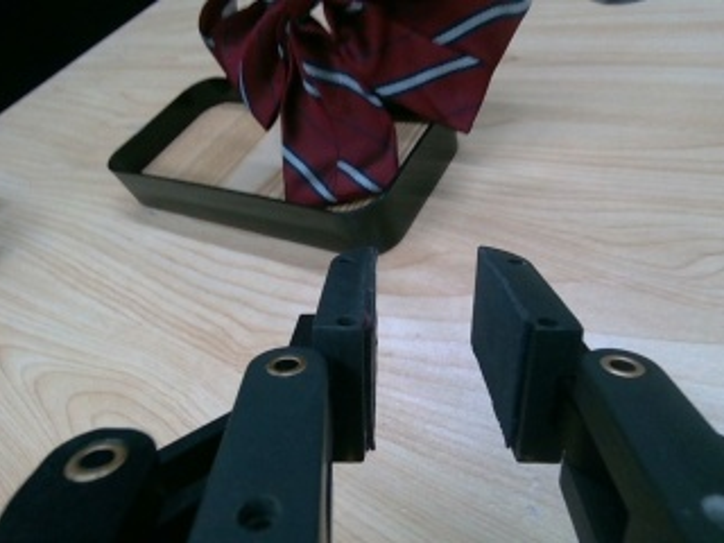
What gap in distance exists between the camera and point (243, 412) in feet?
0.204

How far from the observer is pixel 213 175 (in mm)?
297

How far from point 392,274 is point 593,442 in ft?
0.499

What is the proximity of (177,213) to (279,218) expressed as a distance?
9.5 centimetres

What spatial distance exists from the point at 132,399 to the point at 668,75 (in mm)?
303

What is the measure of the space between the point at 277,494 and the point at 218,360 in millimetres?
176

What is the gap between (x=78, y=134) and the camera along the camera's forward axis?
42.6 cm

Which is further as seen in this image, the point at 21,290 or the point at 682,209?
the point at 21,290

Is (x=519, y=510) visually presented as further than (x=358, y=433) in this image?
Yes

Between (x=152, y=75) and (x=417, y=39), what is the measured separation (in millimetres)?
347

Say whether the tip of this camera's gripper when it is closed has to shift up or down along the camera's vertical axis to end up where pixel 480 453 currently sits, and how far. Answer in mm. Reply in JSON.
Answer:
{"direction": "down", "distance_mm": 53}

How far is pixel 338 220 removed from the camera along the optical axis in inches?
8.30

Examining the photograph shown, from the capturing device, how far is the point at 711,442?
0.175 feet

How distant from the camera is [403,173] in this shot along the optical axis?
21.4cm

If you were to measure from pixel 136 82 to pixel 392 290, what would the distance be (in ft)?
1.254

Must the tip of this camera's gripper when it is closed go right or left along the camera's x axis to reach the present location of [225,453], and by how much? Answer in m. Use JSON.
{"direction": "left", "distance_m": 0.030}

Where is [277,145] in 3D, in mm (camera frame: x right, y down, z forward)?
(-50, -75, 295)

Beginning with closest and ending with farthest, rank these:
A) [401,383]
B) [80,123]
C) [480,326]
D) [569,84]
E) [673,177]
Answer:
[480,326], [401,383], [673,177], [569,84], [80,123]

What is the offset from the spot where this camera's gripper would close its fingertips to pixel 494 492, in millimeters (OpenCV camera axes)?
(26, 62, 37)

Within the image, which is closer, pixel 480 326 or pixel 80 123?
pixel 480 326

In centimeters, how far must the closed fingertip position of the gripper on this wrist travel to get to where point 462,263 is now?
10.1

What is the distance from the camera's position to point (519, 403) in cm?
7.8

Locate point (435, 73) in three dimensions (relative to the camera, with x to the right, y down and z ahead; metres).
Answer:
(0.032, -0.085, 0.209)

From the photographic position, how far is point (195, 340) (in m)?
0.228

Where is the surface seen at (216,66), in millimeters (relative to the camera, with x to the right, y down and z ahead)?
(-126, -177, 431)

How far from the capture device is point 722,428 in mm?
139

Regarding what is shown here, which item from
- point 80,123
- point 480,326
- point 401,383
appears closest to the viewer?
point 480,326
